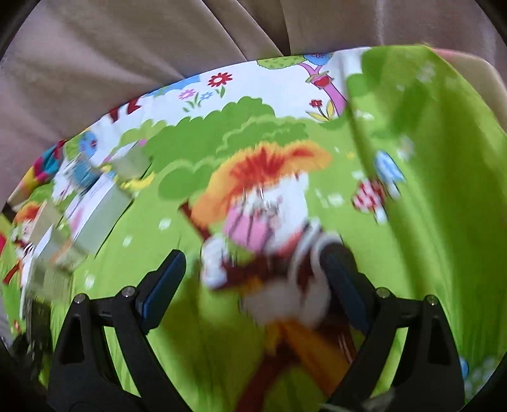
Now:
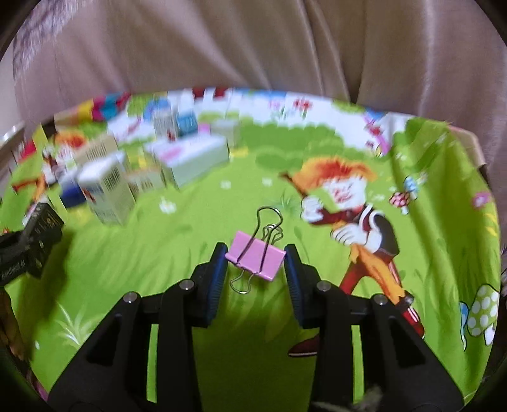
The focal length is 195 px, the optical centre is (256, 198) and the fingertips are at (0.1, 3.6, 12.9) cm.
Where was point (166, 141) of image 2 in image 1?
[78, 199]
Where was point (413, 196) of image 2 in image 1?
[392, 189]
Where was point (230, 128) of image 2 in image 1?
[125, 159]
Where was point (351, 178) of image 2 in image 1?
[281, 180]
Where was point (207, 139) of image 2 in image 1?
[101, 186]
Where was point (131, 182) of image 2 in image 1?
[59, 264]
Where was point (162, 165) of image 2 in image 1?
[72, 237]
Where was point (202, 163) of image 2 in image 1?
[103, 221]
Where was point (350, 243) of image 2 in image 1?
[265, 322]
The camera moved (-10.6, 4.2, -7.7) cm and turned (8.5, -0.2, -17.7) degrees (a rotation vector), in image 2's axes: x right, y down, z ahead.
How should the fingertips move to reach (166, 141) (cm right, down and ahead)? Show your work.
In image 1: (78, 199)
Lens distortion: too large to triangulate
Depth ≈ 27.5 cm
Right of the camera ≈ -14.1 cm
Down from the camera ≈ -9.0 cm
From the fingertips = (right, down, depth) - fingertips = (-14.1, -9.0, 27.5) - (0.1, 3.6, 12.9) = (-14.2, -12.6, 14.6) cm
If I closed now, would that point be between the fingertips? no
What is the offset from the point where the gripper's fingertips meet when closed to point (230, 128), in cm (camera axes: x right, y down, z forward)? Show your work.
In image 1: (125, 159)
Lens distortion: too large to triangulate
Depth ≈ 29.0 cm
Right of the camera ≈ -4.1 cm
Down from the camera ≈ -11.0 cm
From the fingertips = (right, down, depth) - fingertips = (-4.1, -11.0, 29.0) - (0.1, 3.6, 12.9) = (-4.2, -14.6, 16.1) cm
If I closed now, would that point be between the fingertips? no
